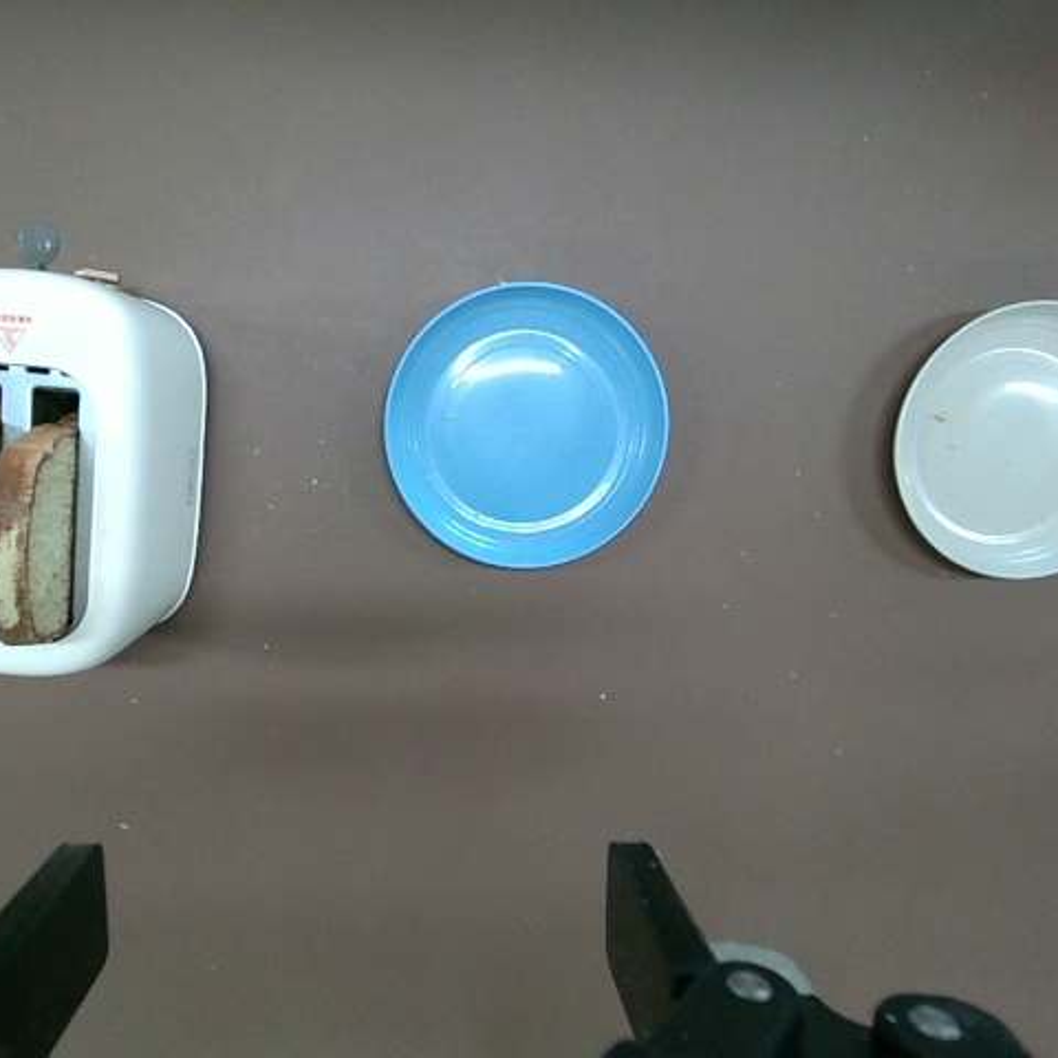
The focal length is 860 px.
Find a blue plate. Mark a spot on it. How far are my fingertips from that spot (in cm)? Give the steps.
Where the fingertips would meet: pixel (359, 861), depth ≈ 16.4 cm
Blue plate: pixel (525, 402), depth ≈ 60.8 cm
Forward = object depth − fingertip depth = 60.8 − 16.4 = 44.4 cm
Right of the fingertips ≈ 9.0 cm
Down from the fingertips ≈ -15.9 cm
Straight-line distance = √(forward² + right² + down²) = √(44.4² + 9.0² + (-15.9)²) = 48.0 cm
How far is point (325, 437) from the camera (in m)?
0.617
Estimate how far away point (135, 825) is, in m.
0.656
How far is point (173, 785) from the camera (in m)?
0.652
